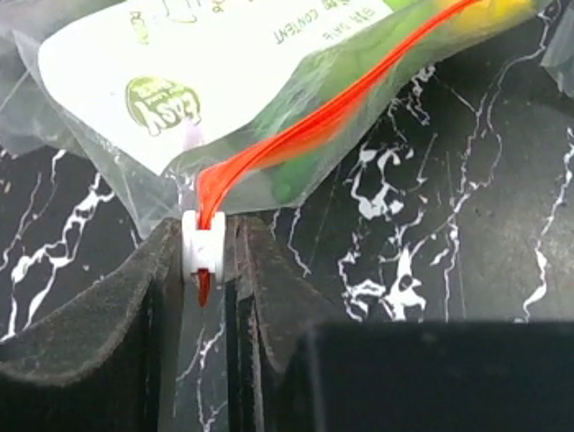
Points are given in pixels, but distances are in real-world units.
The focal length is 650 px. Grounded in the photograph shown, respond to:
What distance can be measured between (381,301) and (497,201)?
0.081 metres

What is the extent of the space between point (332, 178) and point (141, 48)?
0.219 meters

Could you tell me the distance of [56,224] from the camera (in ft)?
1.455

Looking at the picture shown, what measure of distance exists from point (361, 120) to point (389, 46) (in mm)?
29

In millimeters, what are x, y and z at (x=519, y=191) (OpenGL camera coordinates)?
(119, 13, -341)

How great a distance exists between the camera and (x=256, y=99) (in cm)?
17.0

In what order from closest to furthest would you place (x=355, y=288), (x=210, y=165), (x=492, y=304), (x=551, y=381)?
(x=551, y=381), (x=210, y=165), (x=492, y=304), (x=355, y=288)

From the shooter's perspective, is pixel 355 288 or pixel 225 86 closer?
pixel 225 86

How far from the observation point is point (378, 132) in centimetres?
37.1

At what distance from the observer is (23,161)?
0.463m

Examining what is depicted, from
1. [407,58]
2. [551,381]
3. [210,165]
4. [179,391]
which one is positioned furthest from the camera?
[179,391]

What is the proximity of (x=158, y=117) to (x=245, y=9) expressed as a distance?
5.3cm

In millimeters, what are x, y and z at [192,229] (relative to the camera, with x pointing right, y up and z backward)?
(-20, -3, -139)

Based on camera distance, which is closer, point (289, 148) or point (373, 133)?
point (289, 148)

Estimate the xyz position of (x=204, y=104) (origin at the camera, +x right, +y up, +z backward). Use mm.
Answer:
(-21, 29, -163)

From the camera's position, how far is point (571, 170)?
1.094 feet

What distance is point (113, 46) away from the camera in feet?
0.550

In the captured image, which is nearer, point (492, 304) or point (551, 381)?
point (551, 381)

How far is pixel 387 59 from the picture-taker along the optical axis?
0.193m

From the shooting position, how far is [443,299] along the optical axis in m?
0.347

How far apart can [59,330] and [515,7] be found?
0.224 m

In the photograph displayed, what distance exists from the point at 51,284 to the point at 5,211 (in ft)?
0.236

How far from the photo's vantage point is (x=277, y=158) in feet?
0.529
